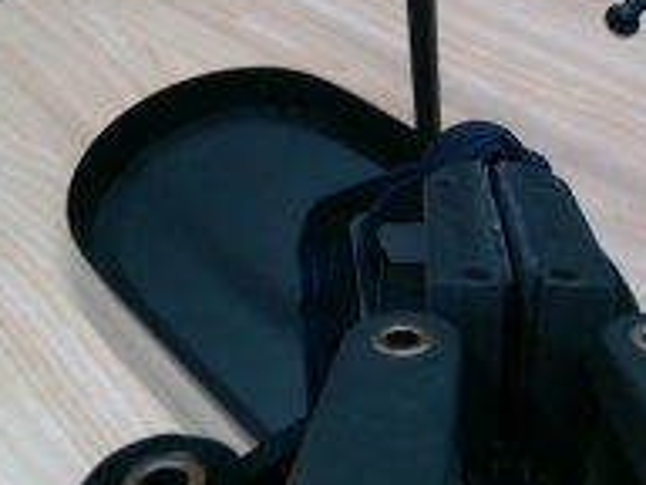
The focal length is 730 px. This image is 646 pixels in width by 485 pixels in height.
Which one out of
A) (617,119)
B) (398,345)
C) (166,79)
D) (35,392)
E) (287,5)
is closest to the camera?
(398,345)

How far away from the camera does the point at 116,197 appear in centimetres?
40.1

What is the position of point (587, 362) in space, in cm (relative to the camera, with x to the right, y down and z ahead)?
(2.8, 1.3, 7.6)

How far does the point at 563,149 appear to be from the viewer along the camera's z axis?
375 millimetres

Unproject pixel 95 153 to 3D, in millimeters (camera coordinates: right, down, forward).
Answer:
(-113, -46, 389)

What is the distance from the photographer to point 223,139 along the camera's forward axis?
16.37 inches

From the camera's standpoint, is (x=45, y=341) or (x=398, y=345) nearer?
(x=398, y=345)

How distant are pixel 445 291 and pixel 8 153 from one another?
410 mm

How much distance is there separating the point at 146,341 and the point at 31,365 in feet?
0.163

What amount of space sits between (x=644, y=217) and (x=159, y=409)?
9.34 inches

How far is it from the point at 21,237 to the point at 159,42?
16.7 centimetres

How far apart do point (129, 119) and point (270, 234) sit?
0.104 m

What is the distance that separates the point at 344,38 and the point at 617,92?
17.6 centimetres

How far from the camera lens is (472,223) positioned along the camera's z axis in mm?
92

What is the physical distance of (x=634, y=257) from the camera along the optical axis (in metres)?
0.325

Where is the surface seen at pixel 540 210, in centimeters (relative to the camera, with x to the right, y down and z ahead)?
(2.9, -0.4, 9.4)

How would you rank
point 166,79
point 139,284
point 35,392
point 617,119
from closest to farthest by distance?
point 35,392
point 139,284
point 617,119
point 166,79

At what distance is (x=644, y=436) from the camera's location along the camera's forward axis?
0.061m

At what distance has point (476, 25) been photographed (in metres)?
0.459

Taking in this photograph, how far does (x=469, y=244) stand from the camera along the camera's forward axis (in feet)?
0.289

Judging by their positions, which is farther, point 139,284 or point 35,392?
point 139,284

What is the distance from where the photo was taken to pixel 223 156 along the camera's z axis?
0.408 m

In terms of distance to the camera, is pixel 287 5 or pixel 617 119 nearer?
pixel 617 119
